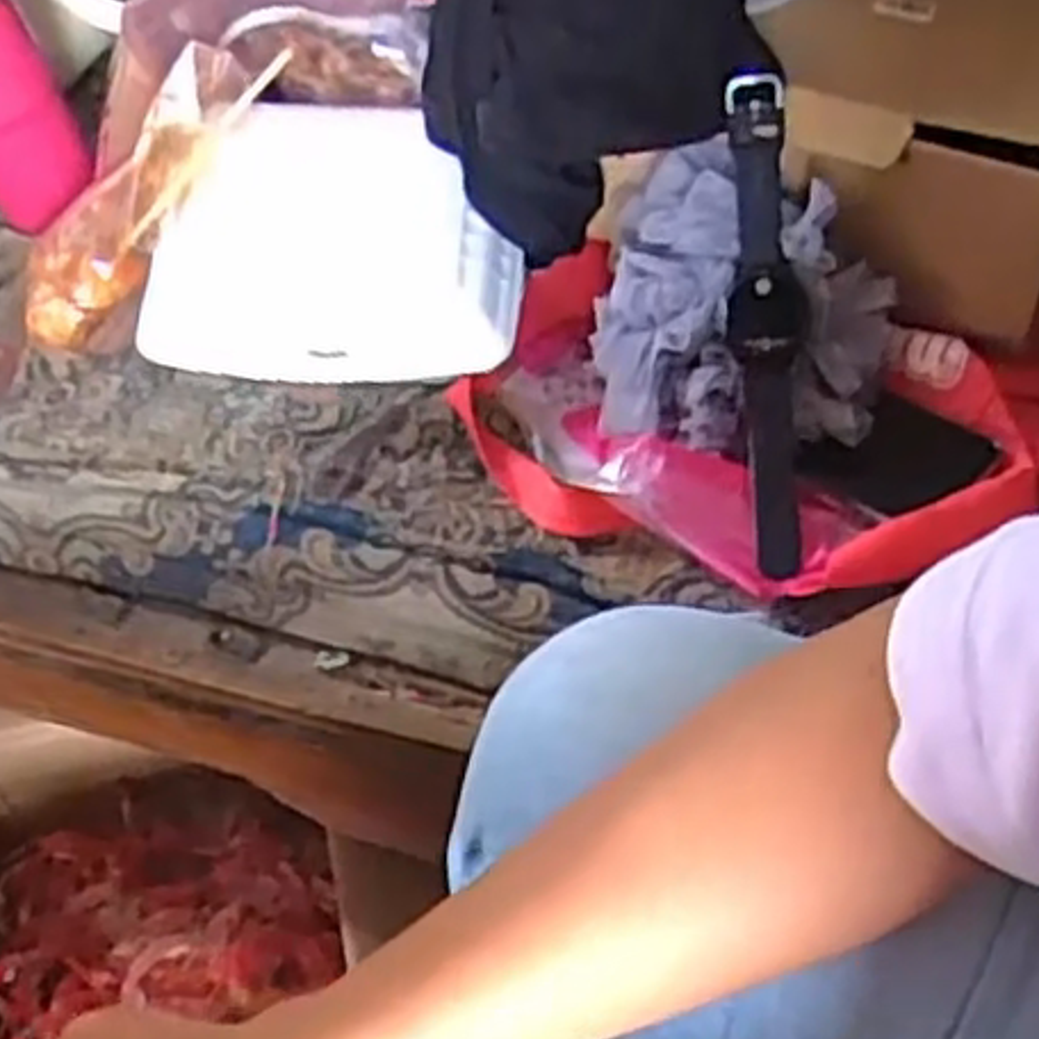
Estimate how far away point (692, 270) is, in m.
0.658
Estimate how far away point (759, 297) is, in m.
0.660
